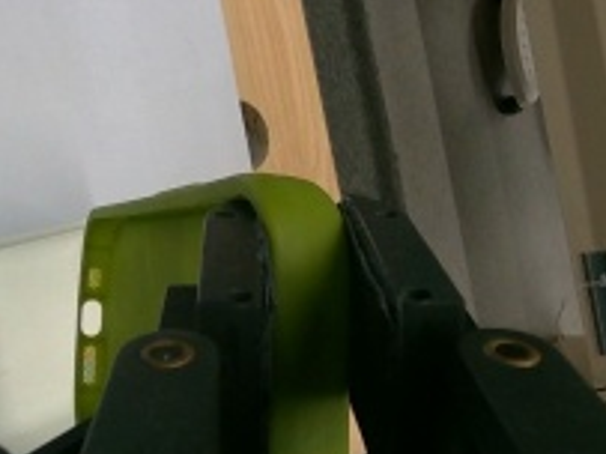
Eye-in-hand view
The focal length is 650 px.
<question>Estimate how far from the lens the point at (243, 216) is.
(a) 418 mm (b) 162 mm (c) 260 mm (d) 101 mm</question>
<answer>d</answer>
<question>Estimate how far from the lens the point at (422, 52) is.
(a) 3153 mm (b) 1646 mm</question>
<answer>b</answer>
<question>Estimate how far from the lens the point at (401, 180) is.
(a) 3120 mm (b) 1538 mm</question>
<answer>b</answer>
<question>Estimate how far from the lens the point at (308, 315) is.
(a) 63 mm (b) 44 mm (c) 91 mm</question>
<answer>c</answer>
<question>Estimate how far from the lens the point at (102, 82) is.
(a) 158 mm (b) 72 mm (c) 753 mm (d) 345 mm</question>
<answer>d</answer>
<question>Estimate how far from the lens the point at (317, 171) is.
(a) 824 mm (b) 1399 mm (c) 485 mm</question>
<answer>c</answer>
